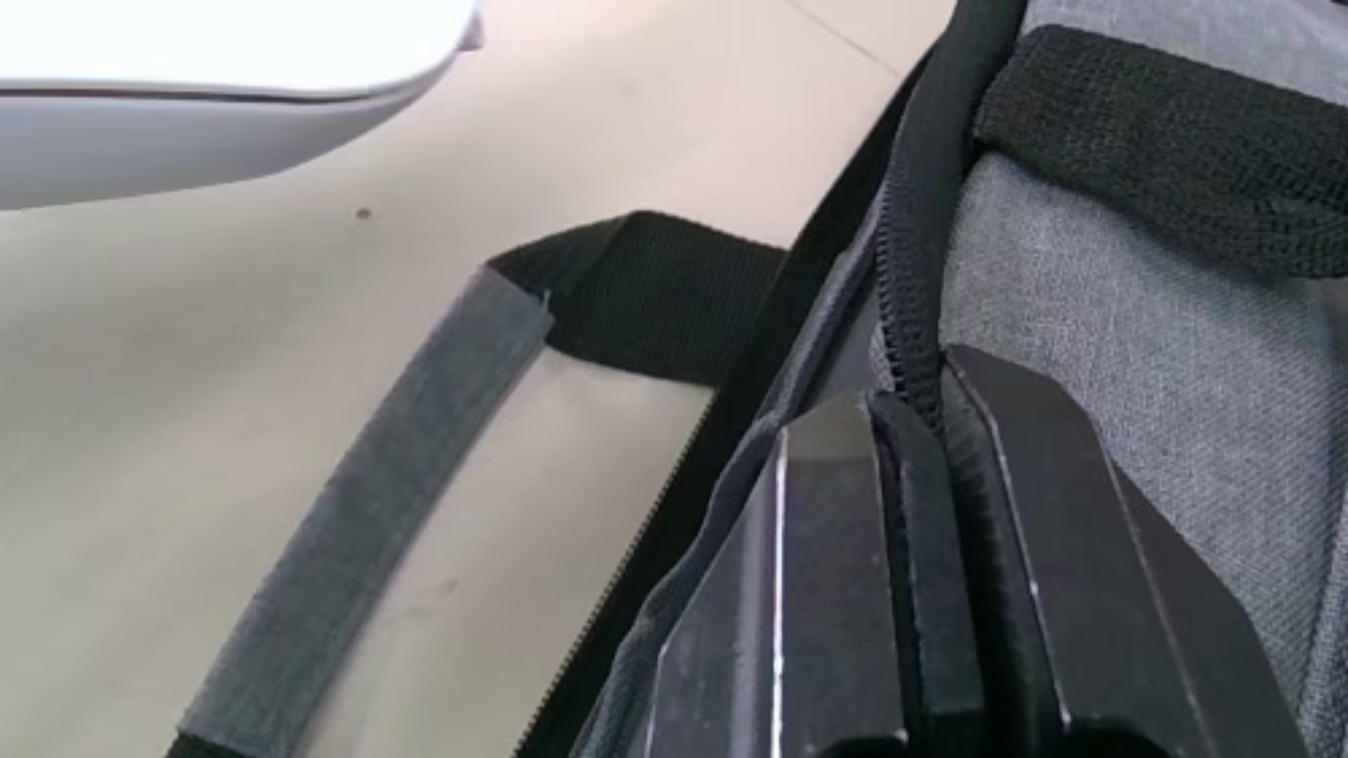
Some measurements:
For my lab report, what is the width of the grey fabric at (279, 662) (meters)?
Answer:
0.018 meters.
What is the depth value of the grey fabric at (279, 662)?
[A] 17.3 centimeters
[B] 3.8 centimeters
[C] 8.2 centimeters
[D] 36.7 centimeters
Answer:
A
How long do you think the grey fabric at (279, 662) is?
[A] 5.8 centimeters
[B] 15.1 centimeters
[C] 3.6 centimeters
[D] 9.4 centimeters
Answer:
D
